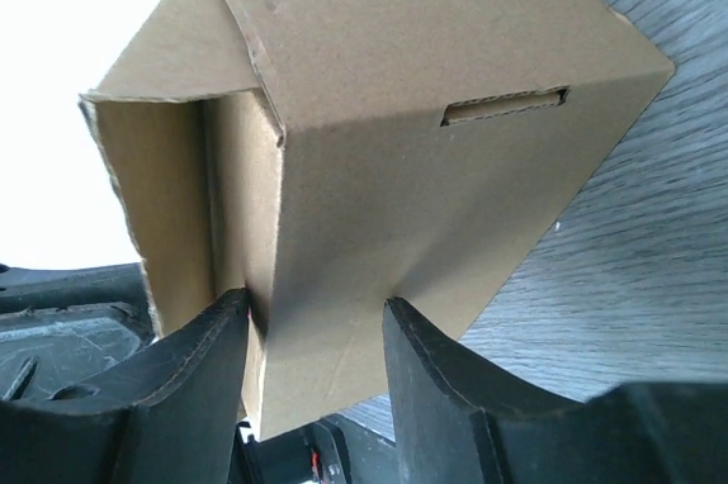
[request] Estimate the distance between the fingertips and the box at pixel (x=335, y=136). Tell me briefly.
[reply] The gap is 0.079 metres.
